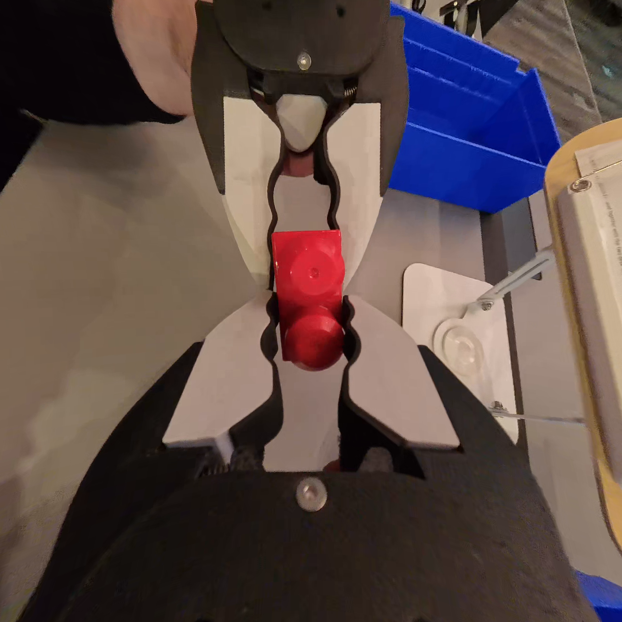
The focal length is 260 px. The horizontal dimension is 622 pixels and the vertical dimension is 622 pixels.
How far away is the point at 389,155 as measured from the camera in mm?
128

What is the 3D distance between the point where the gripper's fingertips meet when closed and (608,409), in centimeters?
19.2

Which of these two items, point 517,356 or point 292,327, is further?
point 517,356

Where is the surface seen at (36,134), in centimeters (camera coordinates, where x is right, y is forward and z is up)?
(-29.0, 27.6, 18.7)

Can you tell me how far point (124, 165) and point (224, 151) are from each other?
9.79 inches

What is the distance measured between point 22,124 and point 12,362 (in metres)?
0.244

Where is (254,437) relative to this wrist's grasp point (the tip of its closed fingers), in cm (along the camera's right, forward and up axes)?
(-1.6, -7.5, -4.1)

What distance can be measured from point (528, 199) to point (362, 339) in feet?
1.933

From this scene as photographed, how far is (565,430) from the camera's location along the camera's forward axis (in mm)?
357

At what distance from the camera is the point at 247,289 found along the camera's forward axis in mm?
287

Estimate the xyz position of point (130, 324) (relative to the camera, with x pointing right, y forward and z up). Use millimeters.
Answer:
(-170, 245, -12)

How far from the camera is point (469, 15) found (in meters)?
0.666

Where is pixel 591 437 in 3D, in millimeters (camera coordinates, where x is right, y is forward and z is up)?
(178, 166, -80)

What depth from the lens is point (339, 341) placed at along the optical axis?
4.41 inches

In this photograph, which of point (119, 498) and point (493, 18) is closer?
point (119, 498)

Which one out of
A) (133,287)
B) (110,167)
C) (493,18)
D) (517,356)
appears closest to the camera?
(133,287)

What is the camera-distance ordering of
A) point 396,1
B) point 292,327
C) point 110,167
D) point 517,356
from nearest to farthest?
point 292,327, point 110,167, point 517,356, point 396,1

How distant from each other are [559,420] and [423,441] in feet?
0.747

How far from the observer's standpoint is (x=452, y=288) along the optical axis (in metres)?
0.366

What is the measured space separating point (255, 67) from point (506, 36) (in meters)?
3.828

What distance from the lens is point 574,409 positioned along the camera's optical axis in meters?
0.371

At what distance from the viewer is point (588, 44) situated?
293.9 cm

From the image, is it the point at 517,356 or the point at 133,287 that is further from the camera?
the point at 517,356

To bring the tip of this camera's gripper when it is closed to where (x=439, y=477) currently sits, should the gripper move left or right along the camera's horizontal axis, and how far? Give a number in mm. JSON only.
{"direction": "right", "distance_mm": 27}

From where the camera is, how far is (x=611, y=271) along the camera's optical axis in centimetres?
18.3

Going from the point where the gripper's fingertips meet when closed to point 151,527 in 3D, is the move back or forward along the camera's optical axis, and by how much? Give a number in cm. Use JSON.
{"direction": "back", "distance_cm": 9.9}

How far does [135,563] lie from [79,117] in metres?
0.380
